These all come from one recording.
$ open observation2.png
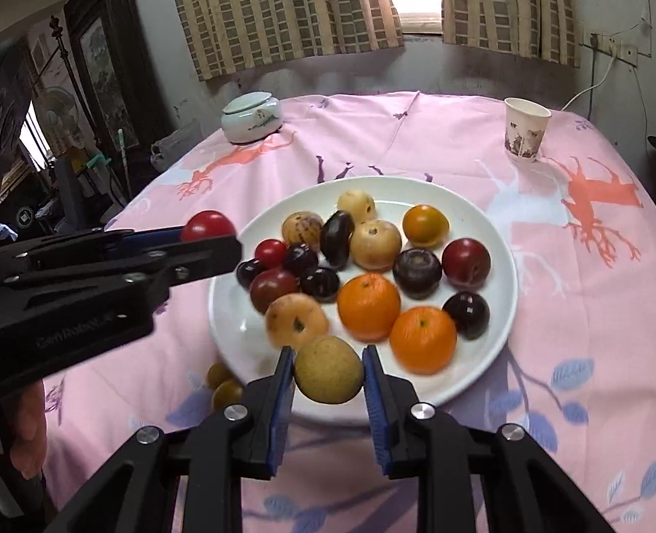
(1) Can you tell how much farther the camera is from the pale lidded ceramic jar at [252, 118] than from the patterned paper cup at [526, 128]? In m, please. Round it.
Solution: Around 0.23 m.
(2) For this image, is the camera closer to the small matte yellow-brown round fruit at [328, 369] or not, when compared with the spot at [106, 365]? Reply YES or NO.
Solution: YES.
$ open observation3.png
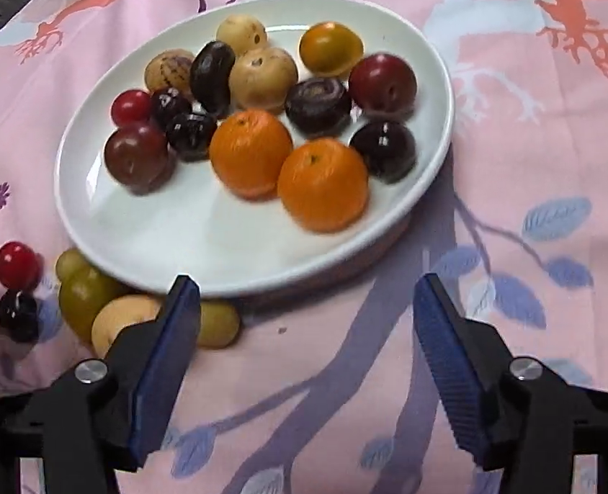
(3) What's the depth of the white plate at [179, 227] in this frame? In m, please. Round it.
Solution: Around 0.25 m.
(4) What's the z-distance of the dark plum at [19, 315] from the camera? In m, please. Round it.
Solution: Around 0.22 m.
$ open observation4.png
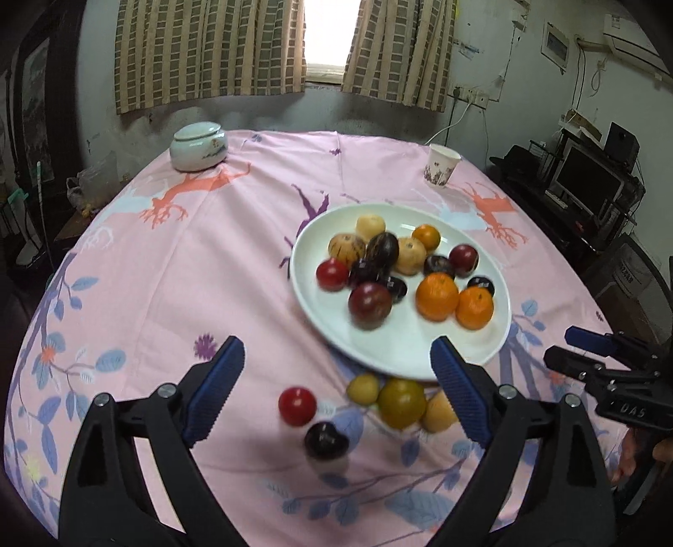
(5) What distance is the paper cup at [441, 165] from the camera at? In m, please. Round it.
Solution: Around 0.47 m.
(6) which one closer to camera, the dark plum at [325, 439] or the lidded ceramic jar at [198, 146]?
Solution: The dark plum.
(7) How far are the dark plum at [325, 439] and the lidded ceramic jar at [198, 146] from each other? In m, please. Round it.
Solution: Around 0.53 m.
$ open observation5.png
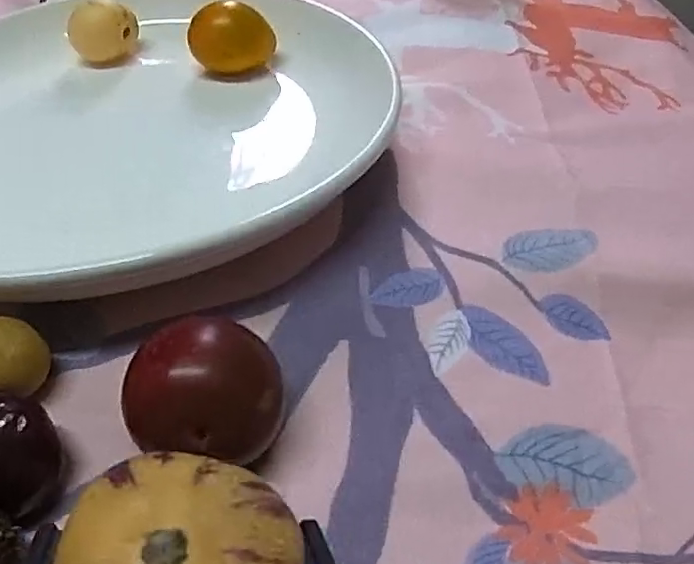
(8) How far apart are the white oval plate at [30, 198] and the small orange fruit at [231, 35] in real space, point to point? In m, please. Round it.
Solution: Around 0.12 m.
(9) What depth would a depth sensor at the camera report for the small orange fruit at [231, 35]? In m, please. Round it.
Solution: Around 0.28 m.
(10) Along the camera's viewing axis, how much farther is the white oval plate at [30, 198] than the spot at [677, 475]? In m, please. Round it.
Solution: Around 0.06 m.
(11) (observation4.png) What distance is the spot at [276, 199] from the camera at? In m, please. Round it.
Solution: Around 0.40 m.
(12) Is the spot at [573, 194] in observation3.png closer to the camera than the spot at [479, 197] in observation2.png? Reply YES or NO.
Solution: YES.
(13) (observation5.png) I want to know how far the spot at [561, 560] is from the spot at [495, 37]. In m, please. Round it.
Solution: Around 0.31 m.
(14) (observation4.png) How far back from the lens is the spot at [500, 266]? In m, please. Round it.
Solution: Around 0.34 m.
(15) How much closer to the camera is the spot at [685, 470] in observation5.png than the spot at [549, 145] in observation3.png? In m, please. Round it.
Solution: 0.07 m.
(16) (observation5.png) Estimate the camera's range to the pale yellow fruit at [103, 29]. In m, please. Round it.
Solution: Around 0.29 m.
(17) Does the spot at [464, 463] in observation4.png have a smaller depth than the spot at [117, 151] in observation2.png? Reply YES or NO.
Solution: YES.
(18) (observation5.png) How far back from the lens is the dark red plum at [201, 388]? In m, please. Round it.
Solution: Around 0.14 m.
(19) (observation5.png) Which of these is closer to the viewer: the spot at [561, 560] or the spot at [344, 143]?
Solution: The spot at [561, 560].
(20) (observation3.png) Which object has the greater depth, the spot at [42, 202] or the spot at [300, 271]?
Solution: The spot at [42, 202].
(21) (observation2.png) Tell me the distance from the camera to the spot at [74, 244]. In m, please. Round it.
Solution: Around 0.11 m.
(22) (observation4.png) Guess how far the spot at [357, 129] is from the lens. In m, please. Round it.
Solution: Around 1.09 m.
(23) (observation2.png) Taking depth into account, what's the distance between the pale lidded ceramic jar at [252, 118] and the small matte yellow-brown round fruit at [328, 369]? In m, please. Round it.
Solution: Around 0.57 m.
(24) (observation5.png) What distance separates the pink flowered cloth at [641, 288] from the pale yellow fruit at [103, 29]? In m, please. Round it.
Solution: Around 0.28 m.
